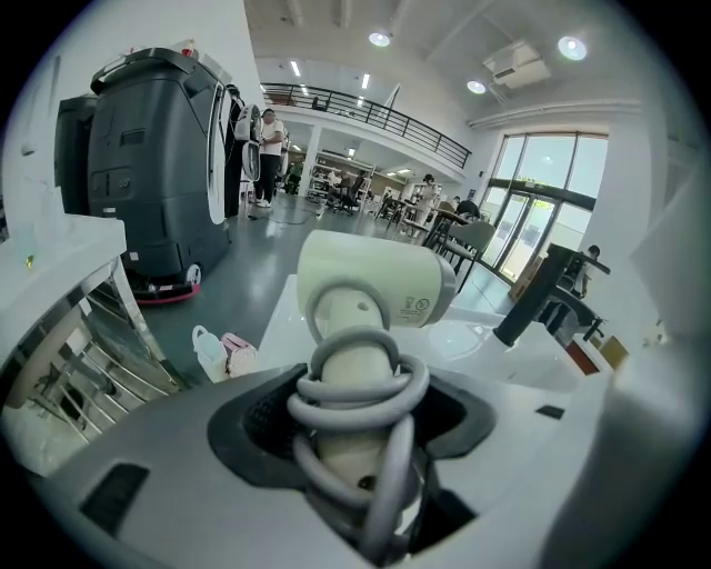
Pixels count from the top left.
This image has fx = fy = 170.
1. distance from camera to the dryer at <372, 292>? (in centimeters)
11.0
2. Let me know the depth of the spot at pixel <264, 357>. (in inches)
4.5
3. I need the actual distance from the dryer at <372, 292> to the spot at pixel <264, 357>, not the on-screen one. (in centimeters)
9.7
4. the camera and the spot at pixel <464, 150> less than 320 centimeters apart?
nope
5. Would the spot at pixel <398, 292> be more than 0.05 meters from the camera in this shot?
yep
